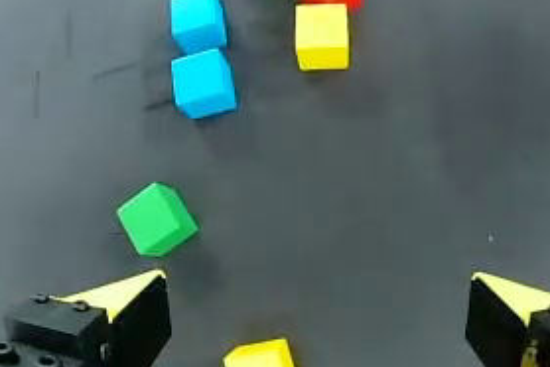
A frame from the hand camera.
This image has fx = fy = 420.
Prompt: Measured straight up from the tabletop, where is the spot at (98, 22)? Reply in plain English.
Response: It's 0.0 in up.

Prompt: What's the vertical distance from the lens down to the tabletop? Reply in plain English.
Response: The camera is at 9.4 in.

